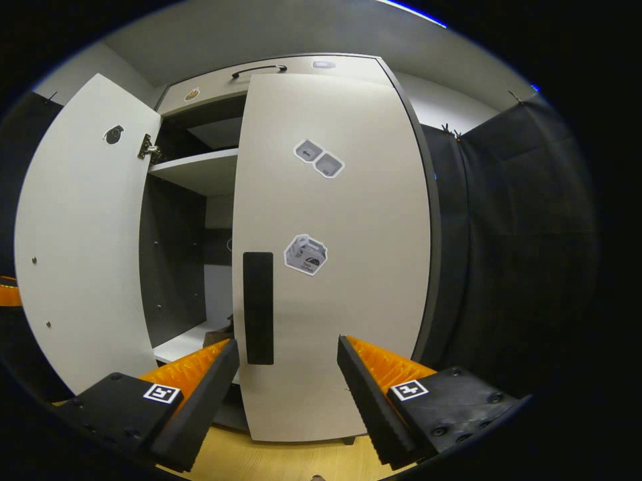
What is the distance between point <149, 107> and the brown shoe near <221, 333>, measured point to point?
[1] 573 mm
[2] 133 mm
[3] 64 mm
[4] 276 mm
Answer:
[1] 573 mm
Camera distance of the brown shoe near <221, 333>?
[1] 161 mm
[2] 338 mm
Answer:
[2] 338 mm
I need the actual distance from point <231, 221> to point <287, 151>, not the on-screen one.
[1] 182 mm
[2] 854 mm
[3] 394 mm
Answer:
[3] 394 mm
What's the depth to point <139, 134>?
[1] 251 mm
[2] 419 mm
Answer:
[1] 251 mm
Which object lies further away from the lens, point <231, 221> or point <247, 159>?
[1] point <247, 159>
[2] point <231, 221>
Answer:
[2] point <231, 221>
Let me know the depth of point <149, 107>.
[1] 140 mm
[2] 252 mm
Answer:
[2] 252 mm
Estimate, in the real 3D scene, the distance from point <247, 159> to point <406, 125>.
[1] 113 mm
[2] 25 mm
[3] 239 mm
[4] 53 mm
Answer:
[3] 239 mm
Looking at this photo, what's the depth of point <406, 125>?
[1] 260 mm
[2] 122 mm
[3] 552 mm
Answer:
[1] 260 mm
